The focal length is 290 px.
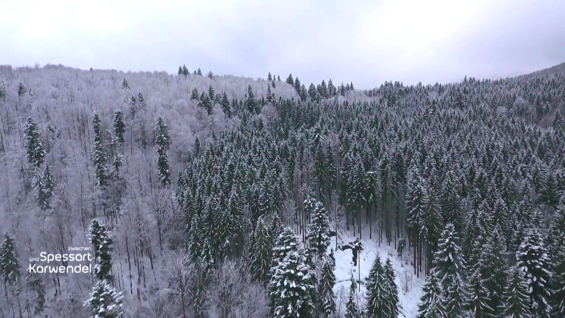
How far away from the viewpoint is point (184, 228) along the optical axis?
174 feet

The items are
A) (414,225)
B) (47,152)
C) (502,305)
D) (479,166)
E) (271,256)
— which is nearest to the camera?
(502,305)

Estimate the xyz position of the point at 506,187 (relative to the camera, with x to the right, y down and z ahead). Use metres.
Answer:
(38.62, 4.92, 50.00)

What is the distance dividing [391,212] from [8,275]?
64.7 metres

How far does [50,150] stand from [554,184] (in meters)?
110

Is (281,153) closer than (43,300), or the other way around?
(43,300)

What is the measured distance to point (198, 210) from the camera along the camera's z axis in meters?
54.1

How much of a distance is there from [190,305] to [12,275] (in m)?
28.0

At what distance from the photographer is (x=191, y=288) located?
4022 centimetres

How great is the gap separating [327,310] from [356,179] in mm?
27764

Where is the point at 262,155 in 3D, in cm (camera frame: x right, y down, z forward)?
(-477, -88, 6825)

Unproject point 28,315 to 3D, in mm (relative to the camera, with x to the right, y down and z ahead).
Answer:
(-38020, 23506, 43500)

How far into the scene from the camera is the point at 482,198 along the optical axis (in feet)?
168

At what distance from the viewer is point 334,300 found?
132ft

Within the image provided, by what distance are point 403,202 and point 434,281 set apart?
2547cm

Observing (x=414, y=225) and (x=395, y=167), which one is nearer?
(x=414, y=225)

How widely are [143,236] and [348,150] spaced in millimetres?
48124

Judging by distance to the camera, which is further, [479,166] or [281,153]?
[281,153]

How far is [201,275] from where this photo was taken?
139 ft

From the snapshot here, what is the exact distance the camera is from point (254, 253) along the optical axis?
41906mm

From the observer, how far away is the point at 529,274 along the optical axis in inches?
1230

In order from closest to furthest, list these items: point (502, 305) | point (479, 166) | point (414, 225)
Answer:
point (502, 305), point (414, 225), point (479, 166)

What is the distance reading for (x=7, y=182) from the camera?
62531 mm
